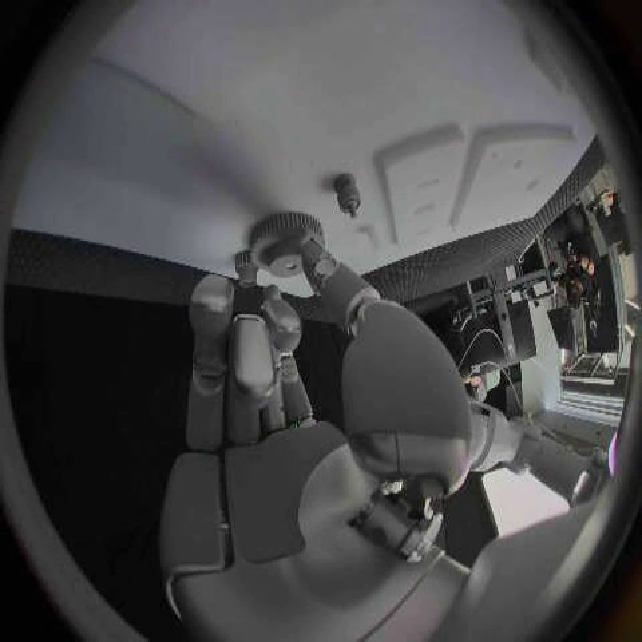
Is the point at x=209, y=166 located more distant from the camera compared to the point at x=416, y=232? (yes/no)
no
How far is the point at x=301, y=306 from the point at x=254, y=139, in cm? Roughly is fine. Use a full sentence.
distance from the point at x=301, y=306 to the point at x=254, y=139 is roughly 32 centimeters
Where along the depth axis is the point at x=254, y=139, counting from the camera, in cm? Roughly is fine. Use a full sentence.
The point at x=254, y=139 lies at roughly 6 centimeters from the camera.
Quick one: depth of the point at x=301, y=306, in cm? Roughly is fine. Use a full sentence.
The image puts the point at x=301, y=306 at a depth of 39 centimeters.
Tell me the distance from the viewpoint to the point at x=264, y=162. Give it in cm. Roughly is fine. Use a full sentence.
In this image, the depth of the point at x=264, y=162 is roughly 8 centimeters.
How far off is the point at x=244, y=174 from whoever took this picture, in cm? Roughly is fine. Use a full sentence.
The point at x=244, y=174 appears at a camera distance of 8 centimeters.
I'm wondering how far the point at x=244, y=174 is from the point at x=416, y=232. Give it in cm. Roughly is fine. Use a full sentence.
The actual distance between the point at x=416, y=232 and the point at x=244, y=174 is close to 16 centimeters.
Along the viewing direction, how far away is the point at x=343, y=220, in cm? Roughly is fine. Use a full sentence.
The camera sees the point at x=343, y=220 at a depth of 13 centimeters.
